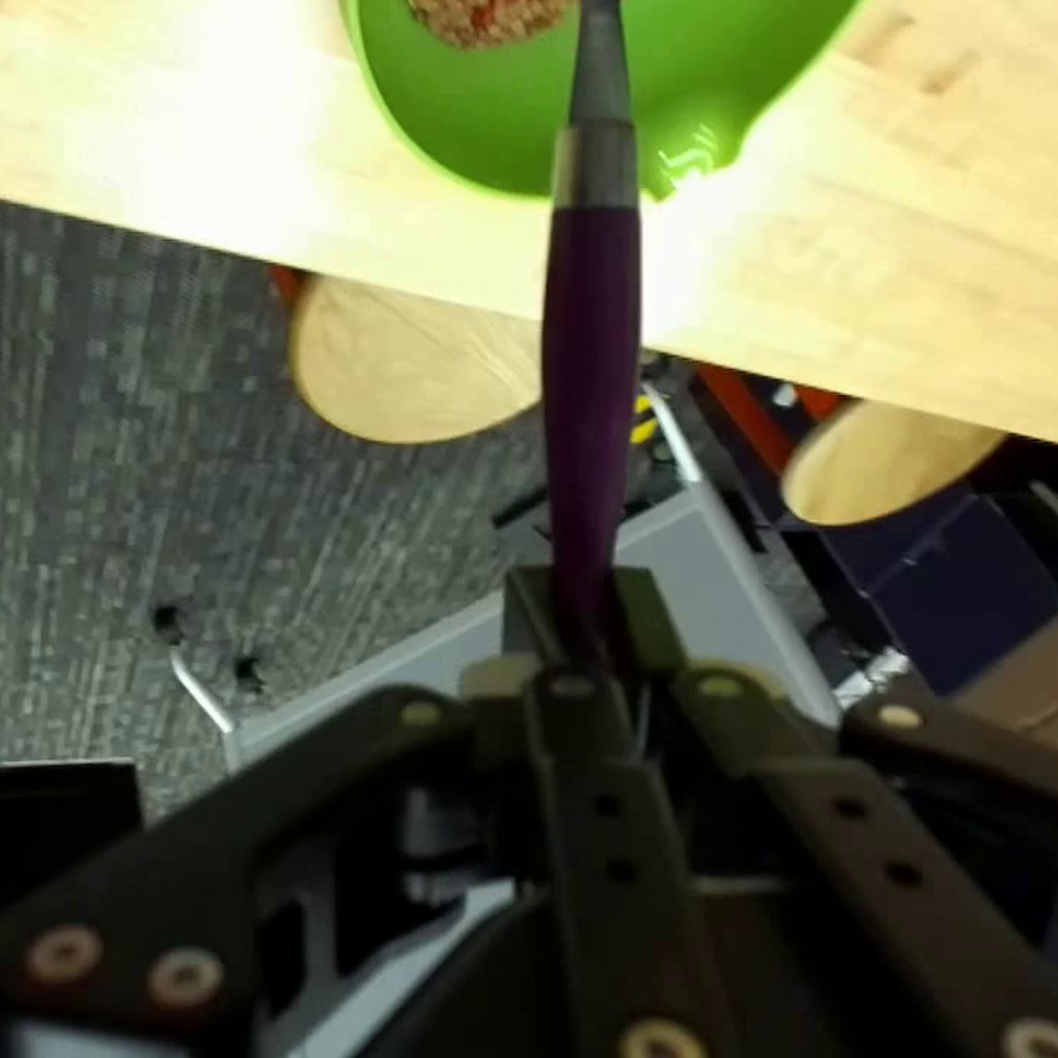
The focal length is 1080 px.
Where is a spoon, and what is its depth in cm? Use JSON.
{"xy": [592, 384], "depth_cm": 15.7}
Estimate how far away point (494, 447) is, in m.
2.24
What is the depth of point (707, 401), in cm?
215.1
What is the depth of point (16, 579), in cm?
215.4
